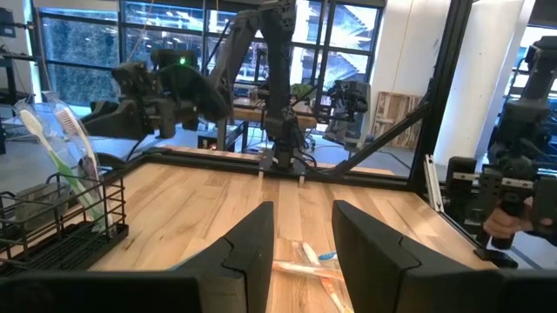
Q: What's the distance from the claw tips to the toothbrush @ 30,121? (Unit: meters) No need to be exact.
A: 0.38 meters.
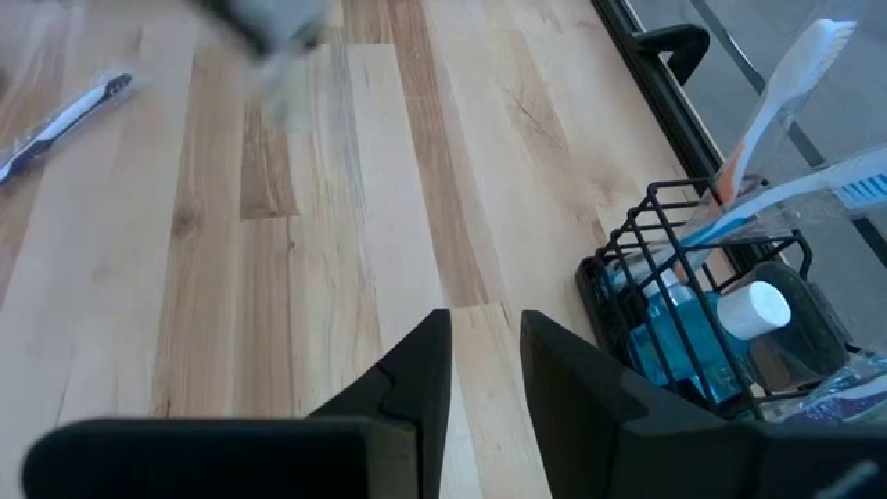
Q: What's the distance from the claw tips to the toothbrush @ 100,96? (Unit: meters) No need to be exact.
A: 0.38 meters.
